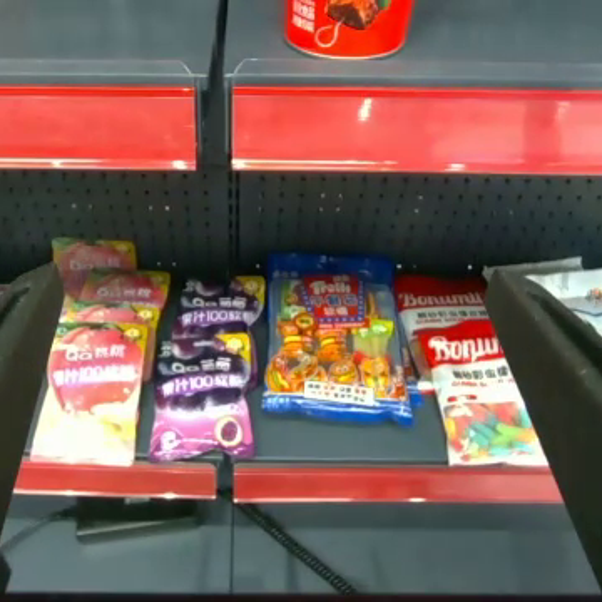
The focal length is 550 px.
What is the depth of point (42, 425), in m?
0.59
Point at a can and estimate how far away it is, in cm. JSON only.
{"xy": [335, 27], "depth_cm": 27.2}
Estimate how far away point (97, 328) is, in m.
0.64
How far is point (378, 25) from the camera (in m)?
0.27
